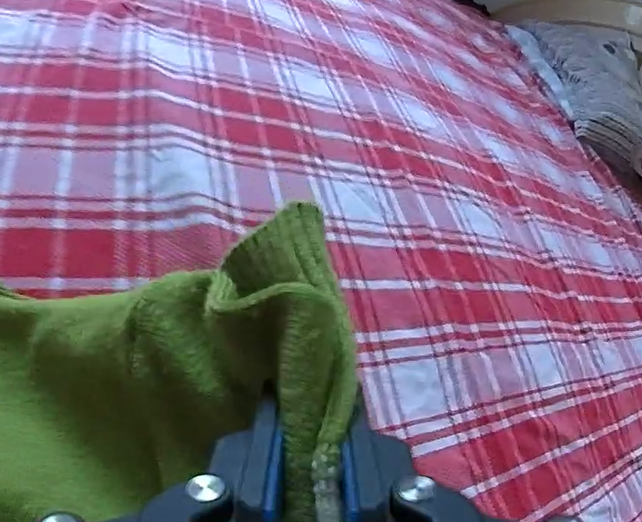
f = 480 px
- depth from camera for the red plaid bed seen at (169, 53)
(Use 'n/a' if it's out of view.)
- 15.6 inches
